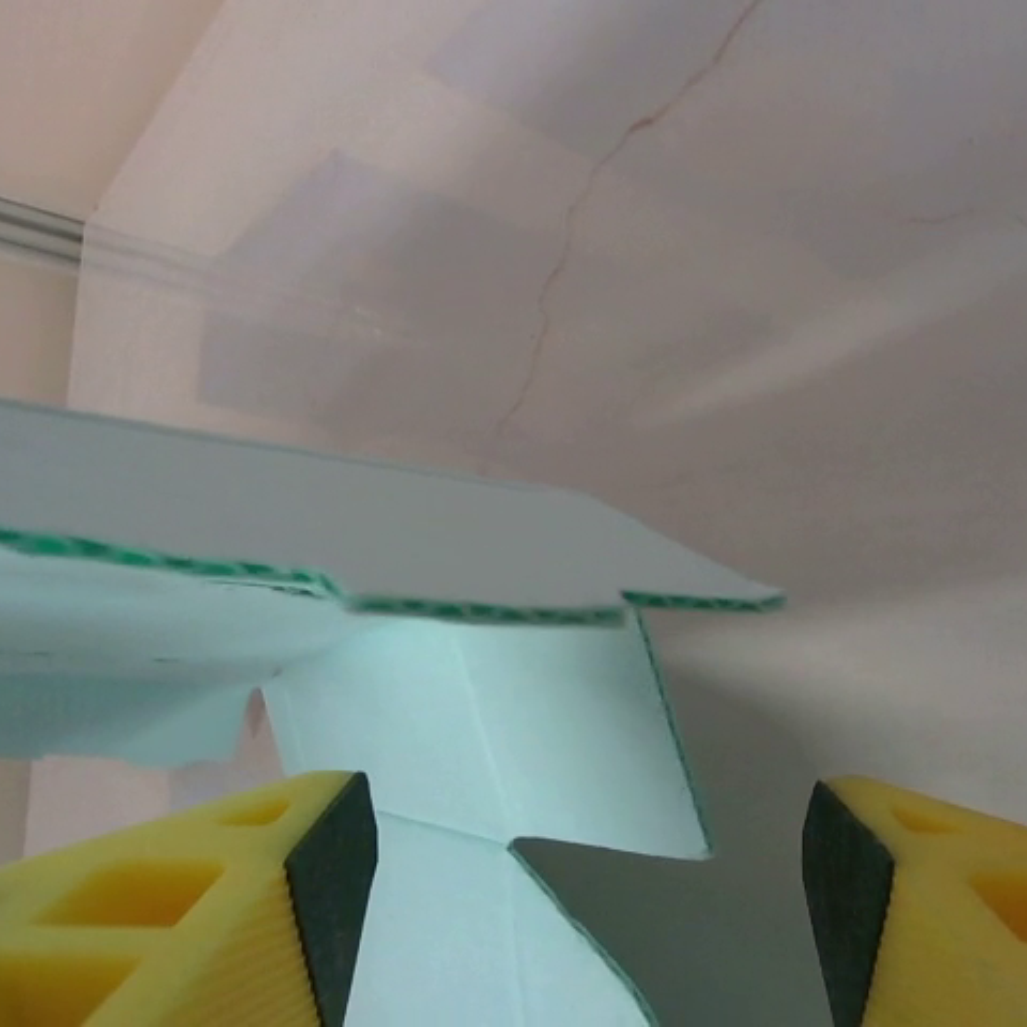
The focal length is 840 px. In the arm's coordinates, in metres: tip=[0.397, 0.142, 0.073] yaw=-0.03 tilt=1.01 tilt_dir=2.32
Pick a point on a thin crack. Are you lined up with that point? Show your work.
Thin crack: pixel (698, 75)
Where the gripper would land if it went straight down: (866, 771)
Offset right in the image ≈ -0.029 m
Offset up in the image ≈ 0.139 m
Image right, in the arm's axes = (cos(yaw), sin(yaw)) = (cos(-0.03), sin(-0.03)) = (1.000, -0.030)
Image up, in the arm's axes = (-sin(yaw), cos(yaw)) = (0.030, 1.000)
Move = offset right · image right + offset up · image up = -0.029 · (1.000, -0.030) + 0.139 · (0.030, 1.000) = (-0.025, 0.140) m
Target = tip + move = (0.397, 0.142) + (-0.025, 0.140) = (0.372, 0.282) m
Distance to move = √((-0.025)² + 0.140²) = 0.142 m
Lined up (within 0.02 m)? 0.142 ≥ 0.02, so no
